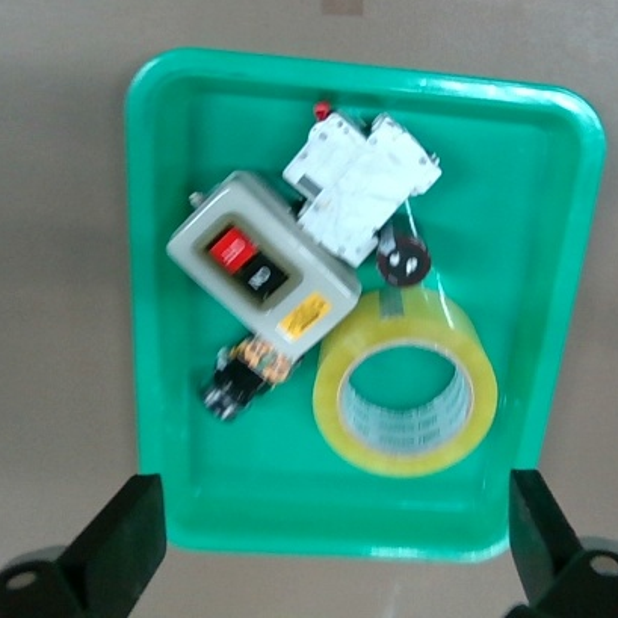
How far is it, along the gripper's heading, from the fingertips to the green tray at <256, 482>?
25.2 cm
Identify whether the green tray is left or right of the gripper in the image.
left
How far must the end effector move forward until its tips are level with the tape at <396, 443>?
20.5 cm
How far is the tape at <396, 443> laterally from where the fingertips are?
2.3 cm right
